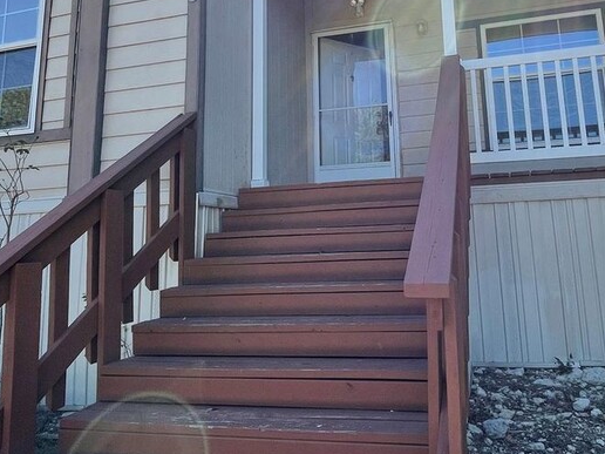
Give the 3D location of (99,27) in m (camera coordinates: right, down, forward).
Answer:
(-1.55, -1.54, 4.39)

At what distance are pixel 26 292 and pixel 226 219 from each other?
181cm

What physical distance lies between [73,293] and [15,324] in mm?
1992

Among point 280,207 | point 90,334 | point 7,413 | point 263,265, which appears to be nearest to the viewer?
point 7,413

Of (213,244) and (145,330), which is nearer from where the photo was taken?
(145,330)

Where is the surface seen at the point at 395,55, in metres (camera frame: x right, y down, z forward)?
(1.00, -1.83, 5.94)

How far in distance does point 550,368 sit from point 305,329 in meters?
2.10

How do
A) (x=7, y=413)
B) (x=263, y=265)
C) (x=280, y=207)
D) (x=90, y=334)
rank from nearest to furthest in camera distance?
1. (x=7, y=413)
2. (x=90, y=334)
3. (x=263, y=265)
4. (x=280, y=207)

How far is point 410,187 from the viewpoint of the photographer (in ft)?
12.7

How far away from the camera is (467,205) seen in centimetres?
315

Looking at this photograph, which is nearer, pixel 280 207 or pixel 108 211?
pixel 108 211

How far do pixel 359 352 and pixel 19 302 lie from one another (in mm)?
1453

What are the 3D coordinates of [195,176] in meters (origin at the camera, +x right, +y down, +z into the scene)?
(-0.69, -0.35, 3.84)

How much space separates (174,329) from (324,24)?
414cm

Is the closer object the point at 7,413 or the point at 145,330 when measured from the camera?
the point at 7,413

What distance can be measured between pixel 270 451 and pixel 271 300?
96 centimetres

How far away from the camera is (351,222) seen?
12.5 ft

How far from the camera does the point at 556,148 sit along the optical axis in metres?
4.29

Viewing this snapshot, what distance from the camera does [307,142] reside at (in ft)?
19.5

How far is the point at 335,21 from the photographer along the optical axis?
6.08 metres

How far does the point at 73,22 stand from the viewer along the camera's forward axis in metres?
4.55

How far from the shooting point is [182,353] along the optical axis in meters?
3.14

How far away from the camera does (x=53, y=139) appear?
4.52m
